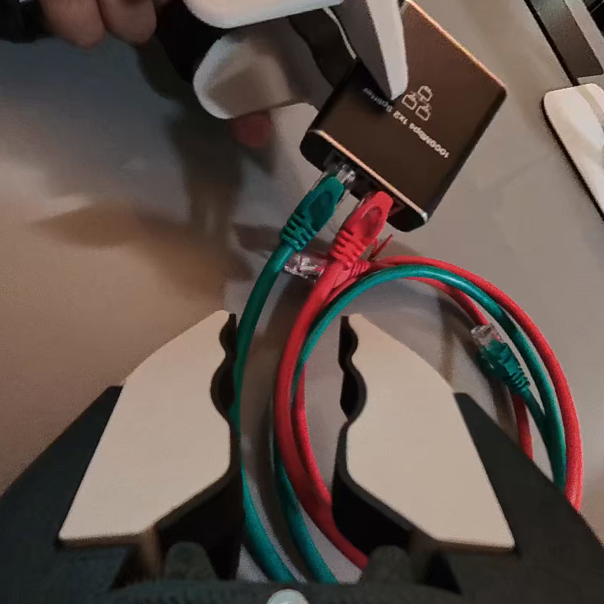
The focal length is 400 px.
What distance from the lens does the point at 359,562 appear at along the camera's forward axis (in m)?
0.127

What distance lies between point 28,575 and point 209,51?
17.8 cm

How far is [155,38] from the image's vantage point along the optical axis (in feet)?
0.630

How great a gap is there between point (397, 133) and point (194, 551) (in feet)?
0.448

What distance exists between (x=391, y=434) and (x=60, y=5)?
0.165 metres

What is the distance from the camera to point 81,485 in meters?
0.066

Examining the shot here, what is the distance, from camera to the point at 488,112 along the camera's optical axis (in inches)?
5.95

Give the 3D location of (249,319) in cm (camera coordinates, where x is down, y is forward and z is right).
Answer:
(0.7, 14.4, -2.0)

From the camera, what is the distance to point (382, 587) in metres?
0.050

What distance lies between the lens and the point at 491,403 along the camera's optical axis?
216 mm

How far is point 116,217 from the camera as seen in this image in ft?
0.497

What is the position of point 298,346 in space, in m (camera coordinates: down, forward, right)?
(0.017, 0.144, -0.002)

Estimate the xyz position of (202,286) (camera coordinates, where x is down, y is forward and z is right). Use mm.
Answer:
(-5, 158, -40)

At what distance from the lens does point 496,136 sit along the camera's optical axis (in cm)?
32.4

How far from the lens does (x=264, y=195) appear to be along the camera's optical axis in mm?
191
